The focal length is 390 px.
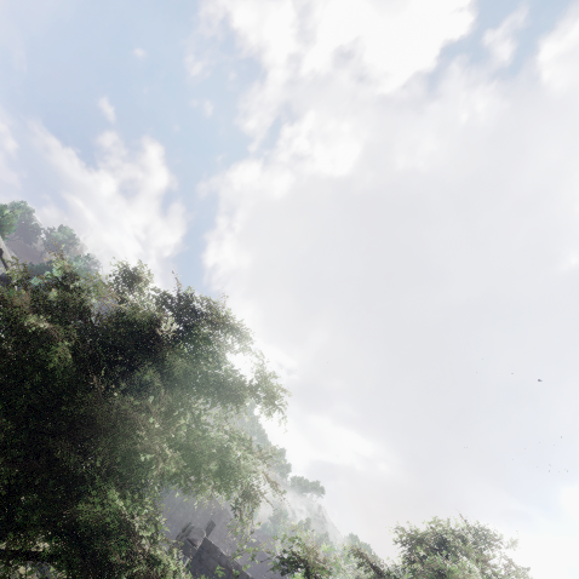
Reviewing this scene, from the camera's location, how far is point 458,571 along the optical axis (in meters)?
4.01

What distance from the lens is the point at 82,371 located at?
770 centimetres

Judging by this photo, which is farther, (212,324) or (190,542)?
(190,542)

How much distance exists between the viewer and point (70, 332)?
23.5ft

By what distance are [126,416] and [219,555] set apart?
12565mm

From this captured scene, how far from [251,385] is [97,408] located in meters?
3.38

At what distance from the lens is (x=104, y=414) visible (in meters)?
6.64

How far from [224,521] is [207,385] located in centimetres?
4081

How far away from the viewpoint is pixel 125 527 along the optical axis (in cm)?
512

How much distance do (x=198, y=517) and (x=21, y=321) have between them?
140 feet

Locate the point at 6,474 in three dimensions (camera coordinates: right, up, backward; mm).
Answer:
(-4311, -2797, -5746)

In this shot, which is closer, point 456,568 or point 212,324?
point 456,568

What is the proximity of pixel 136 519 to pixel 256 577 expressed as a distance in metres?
56.0

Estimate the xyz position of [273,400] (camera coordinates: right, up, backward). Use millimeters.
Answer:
(-450, -2668, -9360)

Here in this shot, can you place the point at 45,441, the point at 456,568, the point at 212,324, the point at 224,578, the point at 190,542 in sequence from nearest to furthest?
the point at 456,568 < the point at 45,441 < the point at 212,324 < the point at 190,542 < the point at 224,578

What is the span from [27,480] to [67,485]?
102cm

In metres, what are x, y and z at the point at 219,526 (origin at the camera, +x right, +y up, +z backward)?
(-7.69, -25.31, -41.60)

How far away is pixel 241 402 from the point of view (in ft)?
29.5

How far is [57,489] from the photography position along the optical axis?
664 centimetres

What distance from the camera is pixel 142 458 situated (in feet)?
19.2

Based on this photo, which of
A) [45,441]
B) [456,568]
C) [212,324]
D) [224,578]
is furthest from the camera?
[224,578]

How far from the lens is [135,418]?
6324 millimetres
